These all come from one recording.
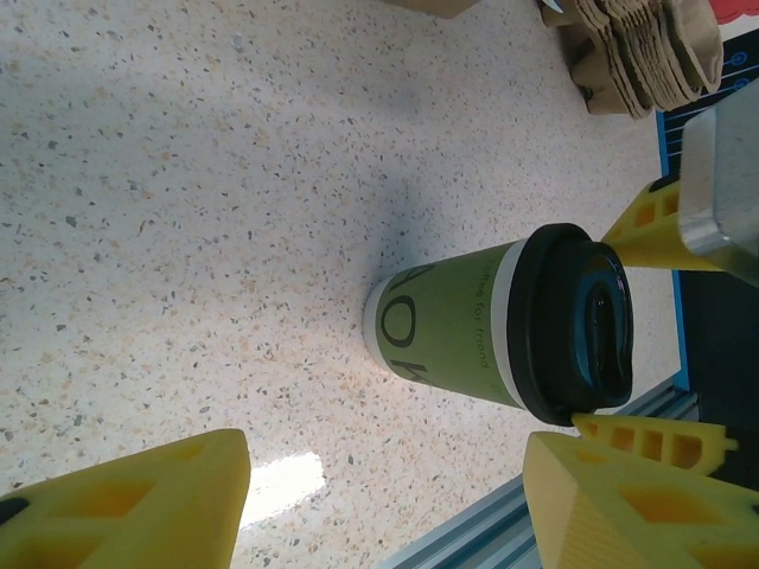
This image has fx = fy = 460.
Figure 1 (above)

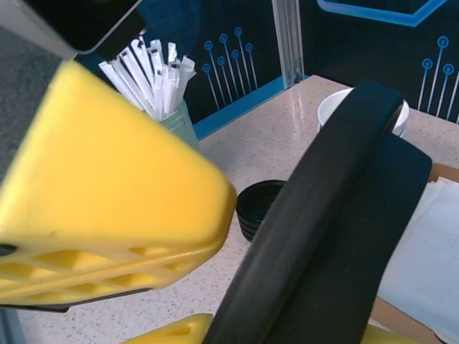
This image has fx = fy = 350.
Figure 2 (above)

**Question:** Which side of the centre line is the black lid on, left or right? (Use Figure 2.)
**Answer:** right

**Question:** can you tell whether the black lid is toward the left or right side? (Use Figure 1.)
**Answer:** right

